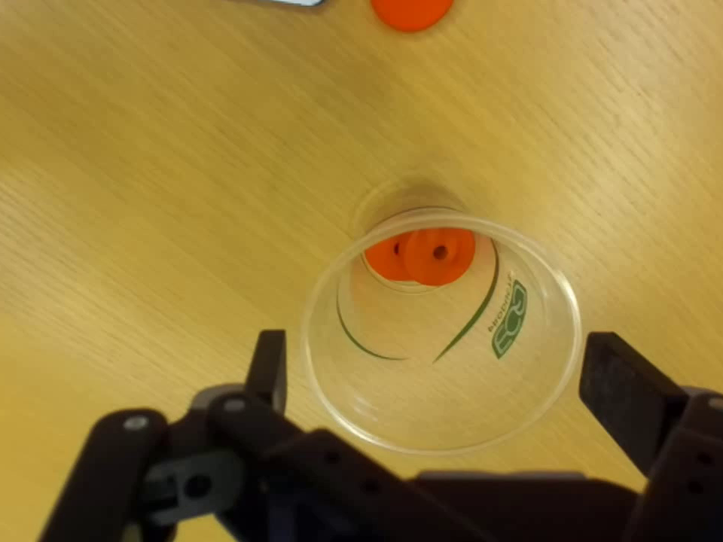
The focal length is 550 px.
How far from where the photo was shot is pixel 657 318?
1.015 ft

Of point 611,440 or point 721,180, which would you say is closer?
point 721,180

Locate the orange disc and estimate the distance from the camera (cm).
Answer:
[439,257], 28.2 cm

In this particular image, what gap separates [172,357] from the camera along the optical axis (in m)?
0.322

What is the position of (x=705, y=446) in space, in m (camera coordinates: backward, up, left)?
(-0.098, -0.030, -0.059)

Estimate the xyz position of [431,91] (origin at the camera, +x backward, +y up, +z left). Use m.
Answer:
(-0.261, 0.084, -0.032)

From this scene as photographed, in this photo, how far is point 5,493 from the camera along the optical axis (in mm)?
368

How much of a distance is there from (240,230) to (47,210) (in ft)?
0.340

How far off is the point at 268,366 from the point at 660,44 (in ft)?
0.762

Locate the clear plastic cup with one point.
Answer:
(449,391)

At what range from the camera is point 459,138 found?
0.887ft

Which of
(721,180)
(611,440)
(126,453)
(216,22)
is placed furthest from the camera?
(611,440)

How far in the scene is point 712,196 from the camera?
0.923ft

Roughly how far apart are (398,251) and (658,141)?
133 millimetres

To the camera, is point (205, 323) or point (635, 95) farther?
point (205, 323)

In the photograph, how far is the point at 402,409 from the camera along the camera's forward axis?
1.072ft

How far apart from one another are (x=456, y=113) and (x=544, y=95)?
0.041 m

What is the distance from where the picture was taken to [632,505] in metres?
0.090

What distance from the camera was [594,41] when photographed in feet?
0.828
